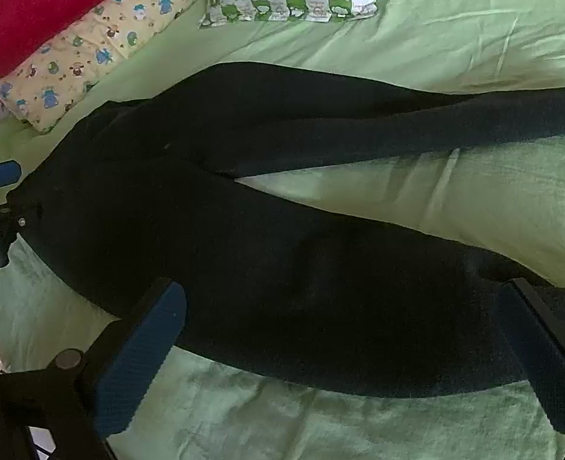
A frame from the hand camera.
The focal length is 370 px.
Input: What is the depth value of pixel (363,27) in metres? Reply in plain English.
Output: The distance from the camera to pixel (363,27) is 0.427m.
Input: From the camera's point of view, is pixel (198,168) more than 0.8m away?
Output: no
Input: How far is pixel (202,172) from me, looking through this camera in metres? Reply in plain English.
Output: The range from the camera to pixel (202,172) is 0.336m.
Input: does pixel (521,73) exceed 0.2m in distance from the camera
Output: yes
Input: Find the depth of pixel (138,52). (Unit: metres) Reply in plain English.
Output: Pixel (138,52) sits 0.636m from the camera.
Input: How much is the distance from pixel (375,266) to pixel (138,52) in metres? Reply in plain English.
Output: The Euclidean distance from pixel (375,266) to pixel (138,52) measures 0.652m.
